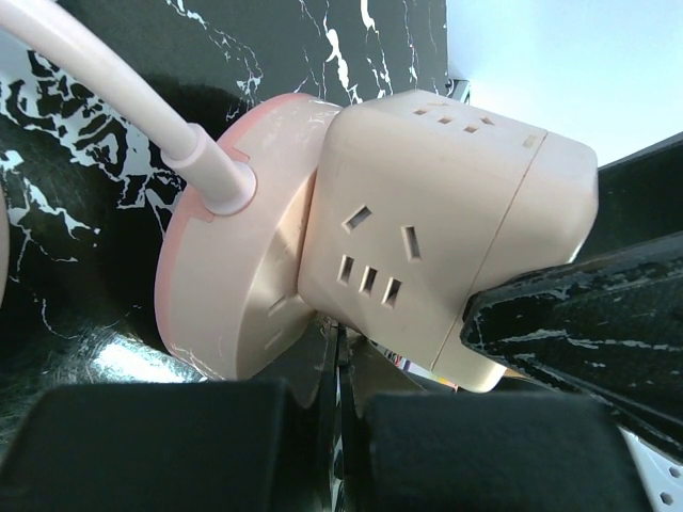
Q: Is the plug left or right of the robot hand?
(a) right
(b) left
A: a
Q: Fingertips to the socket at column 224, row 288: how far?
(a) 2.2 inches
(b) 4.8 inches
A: a
